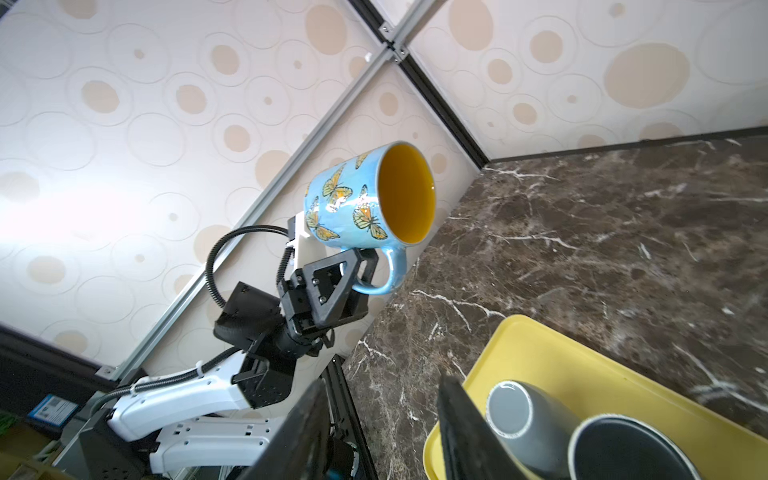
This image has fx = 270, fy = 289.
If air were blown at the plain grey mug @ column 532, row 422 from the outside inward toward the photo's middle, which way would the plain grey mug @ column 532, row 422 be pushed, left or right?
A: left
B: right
A
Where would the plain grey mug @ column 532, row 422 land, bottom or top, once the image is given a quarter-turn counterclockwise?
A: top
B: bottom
A
